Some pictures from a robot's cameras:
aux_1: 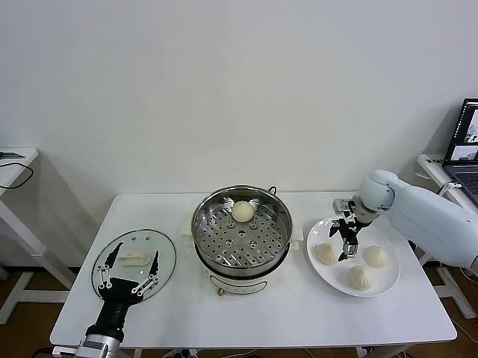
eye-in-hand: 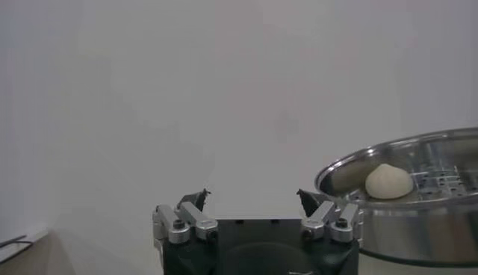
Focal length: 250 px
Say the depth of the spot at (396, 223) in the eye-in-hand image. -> 9.9 in
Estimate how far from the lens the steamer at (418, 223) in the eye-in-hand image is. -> 9.5 in
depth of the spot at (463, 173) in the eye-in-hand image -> 16.2 in
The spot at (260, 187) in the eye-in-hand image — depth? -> 26.4 in
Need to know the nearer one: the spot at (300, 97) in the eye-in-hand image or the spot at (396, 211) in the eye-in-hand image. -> the spot at (396, 211) in the eye-in-hand image
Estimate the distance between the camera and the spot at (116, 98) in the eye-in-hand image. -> 24.6 in
